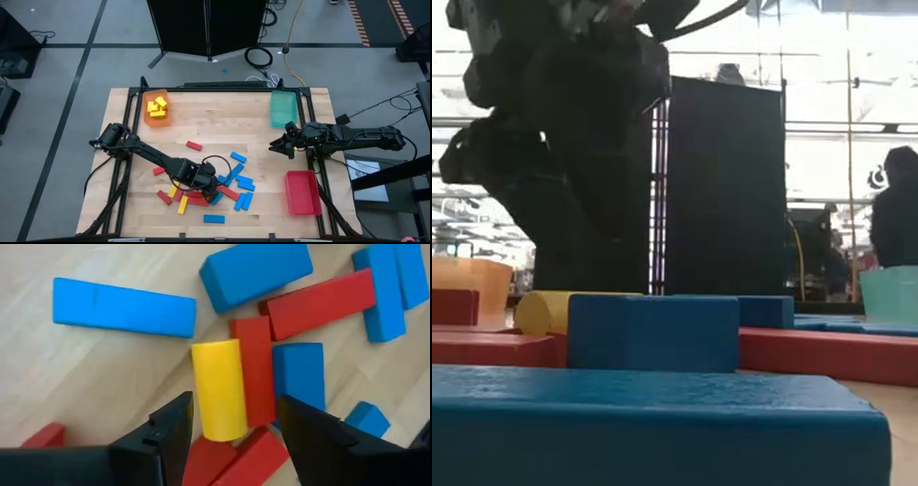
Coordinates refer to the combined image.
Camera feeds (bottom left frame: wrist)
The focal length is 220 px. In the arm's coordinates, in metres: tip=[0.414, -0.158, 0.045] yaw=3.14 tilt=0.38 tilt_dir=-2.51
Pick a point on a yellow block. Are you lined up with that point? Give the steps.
Yellow block: pixel (218, 388)
Spot straight below the gripper: (224, 396)
Gap right in the image ≈ -0.003 m
Gap up in the image ≈ 0.004 m
Image right, in the arm's axes = (cos(yaw), sin(yaw)) = (cos(3.14), sin(3.14)) = (-1.000, 0.002)
Image up, in the arm's axes = (-sin(yaw), cos(yaw)) = (-0.002, -1.000)
Move = gap right × image right + gap up × image up = -0.003 × (-1.000, 0.002) + 0.004 × (-0.002, -1.000) = (0.003, -0.004) m
Goal = tip + move = (0.414, -0.158) + (0.003, -0.004) = (0.417, -0.162) m
Distance to move = √(0.003² + (-0.004)²) = 0.005 m
Lined up (within 0.02 m)? 0.005 < 0.02, so yes
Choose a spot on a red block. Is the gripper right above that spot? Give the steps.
Red block: pixel (257, 365)
Spot straight below the gripper: (224, 396)
Gap right in the image ≈ 0.027 m
Gap up in the image ≈ 0.015 m
Image right, in the arm's axes = (cos(yaw), sin(yaw)) = (cos(3.14), sin(3.14)) = (-1.000, 0.002)
Image up, in the arm's axes = (-sin(yaw), cos(yaw)) = (-0.002, -1.000)
Move = gap right × image right + gap up × image up = 0.027 × (-1.000, 0.002) + 0.015 × (-0.002, -1.000) = (-0.027, -0.015) m
Goal = tip + move = (0.414, -0.158) + (-0.027, -0.015) = (0.387, -0.173) m
Distance to move = √((-0.027)² + (-0.015)²) = 0.031 m
Lined up (within 0.02 m)? 0.031 ≥ 0.02, so no
